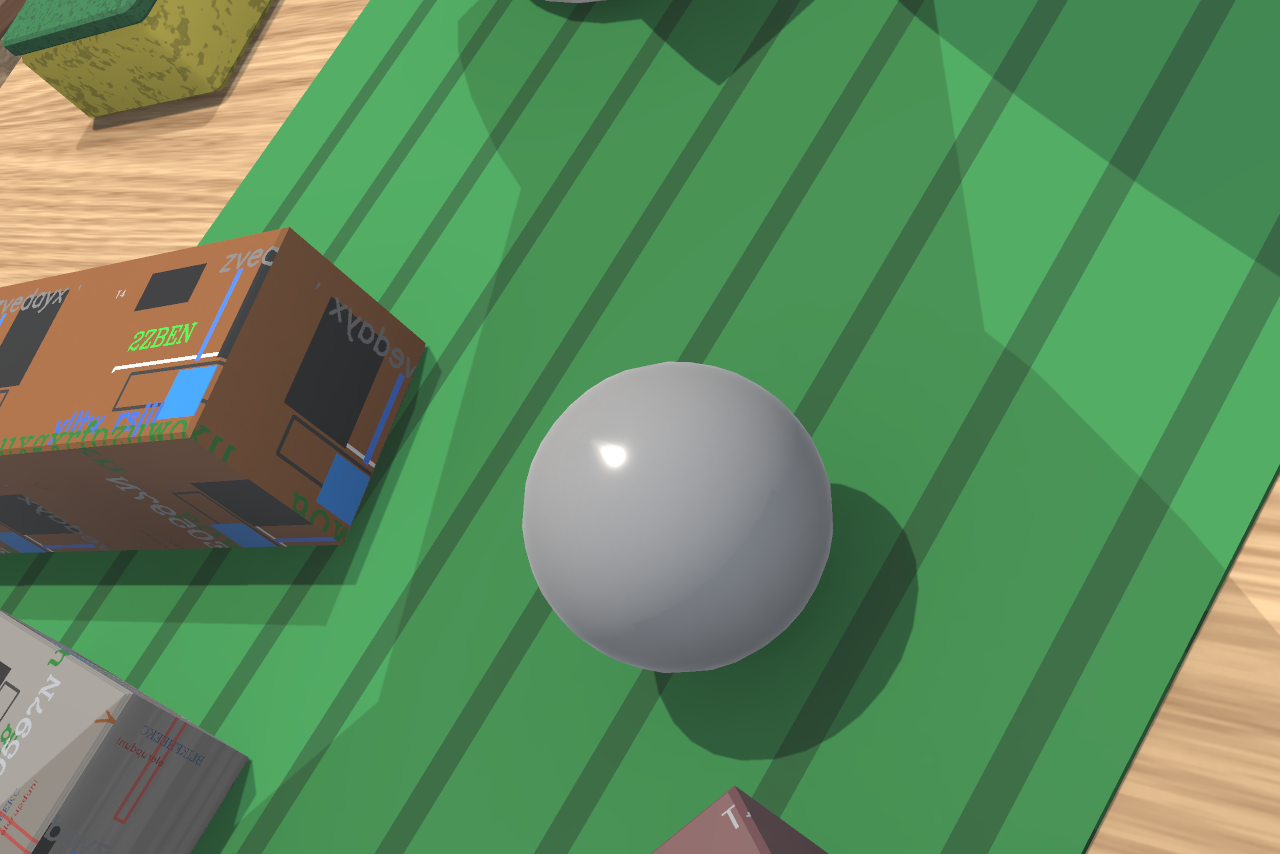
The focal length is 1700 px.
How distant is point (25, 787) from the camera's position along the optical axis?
281 millimetres

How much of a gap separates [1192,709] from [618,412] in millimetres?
79

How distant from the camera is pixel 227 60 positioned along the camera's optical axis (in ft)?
1.493

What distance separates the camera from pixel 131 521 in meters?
0.338

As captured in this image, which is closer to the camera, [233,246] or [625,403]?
[625,403]

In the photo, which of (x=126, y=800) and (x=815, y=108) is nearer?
(x=126, y=800)

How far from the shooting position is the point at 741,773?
0.764 feet

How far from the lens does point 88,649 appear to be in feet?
1.133

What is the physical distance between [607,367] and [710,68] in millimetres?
69

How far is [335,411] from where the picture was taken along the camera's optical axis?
313mm

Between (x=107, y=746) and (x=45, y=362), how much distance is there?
0.092m

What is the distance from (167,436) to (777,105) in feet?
0.403

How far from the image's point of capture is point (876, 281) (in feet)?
0.883

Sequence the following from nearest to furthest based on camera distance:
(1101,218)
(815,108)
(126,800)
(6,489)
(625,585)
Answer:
1. (625,585)
2. (1101,218)
3. (126,800)
4. (815,108)
5. (6,489)

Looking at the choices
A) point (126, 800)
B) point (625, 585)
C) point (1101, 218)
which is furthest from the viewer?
point (126, 800)

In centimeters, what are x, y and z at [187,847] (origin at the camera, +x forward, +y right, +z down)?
(29.0, -7.7, 7.2)

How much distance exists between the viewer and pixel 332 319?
314 mm

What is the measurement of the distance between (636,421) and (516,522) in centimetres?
7.4

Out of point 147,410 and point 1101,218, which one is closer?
point 1101,218

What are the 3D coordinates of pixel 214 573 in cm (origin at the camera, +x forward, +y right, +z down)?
(33.4, -8.3, 2.9)

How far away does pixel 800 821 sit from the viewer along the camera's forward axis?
0.732 feet

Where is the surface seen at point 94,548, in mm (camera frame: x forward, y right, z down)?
(362, -116, 26)
